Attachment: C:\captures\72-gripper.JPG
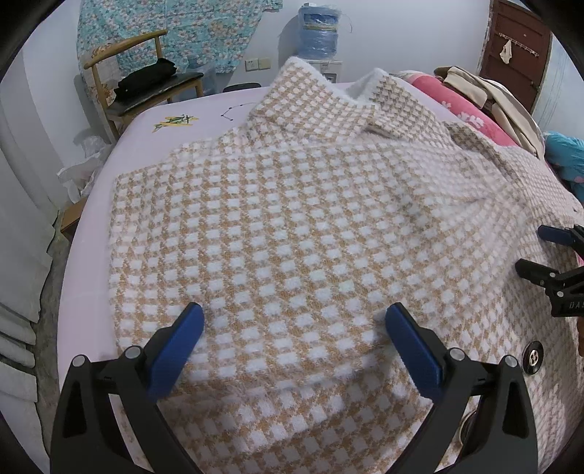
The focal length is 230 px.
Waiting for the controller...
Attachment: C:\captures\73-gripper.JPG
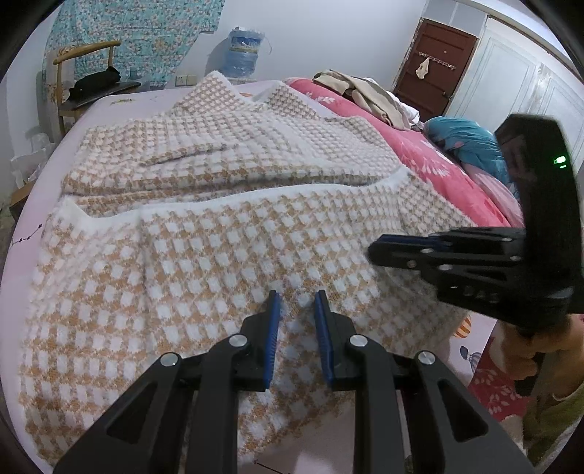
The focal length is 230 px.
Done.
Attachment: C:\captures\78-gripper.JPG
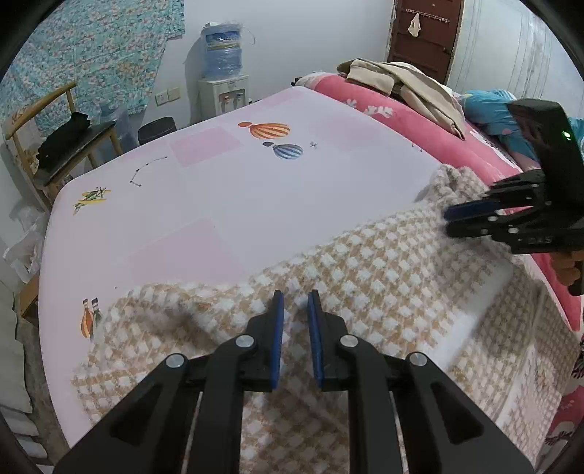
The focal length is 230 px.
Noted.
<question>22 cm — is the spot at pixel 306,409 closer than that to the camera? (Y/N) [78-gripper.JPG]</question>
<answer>Y.</answer>
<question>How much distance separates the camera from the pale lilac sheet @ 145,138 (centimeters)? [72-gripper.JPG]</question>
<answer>Maybe 22 cm.</answer>
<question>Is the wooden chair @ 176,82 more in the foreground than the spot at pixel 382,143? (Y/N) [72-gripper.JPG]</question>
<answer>N.</answer>
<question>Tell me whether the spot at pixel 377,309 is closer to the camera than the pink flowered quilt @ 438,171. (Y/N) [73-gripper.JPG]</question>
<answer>Y.</answer>
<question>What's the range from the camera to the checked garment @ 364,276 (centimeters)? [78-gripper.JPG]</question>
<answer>It's 13 cm away.</answer>
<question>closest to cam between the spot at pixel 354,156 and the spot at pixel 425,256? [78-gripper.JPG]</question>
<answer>Closer: the spot at pixel 425,256</answer>
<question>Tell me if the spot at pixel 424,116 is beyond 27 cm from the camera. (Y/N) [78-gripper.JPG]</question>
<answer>Y.</answer>
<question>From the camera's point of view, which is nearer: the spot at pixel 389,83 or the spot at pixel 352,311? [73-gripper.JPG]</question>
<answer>Looks like the spot at pixel 352,311.</answer>
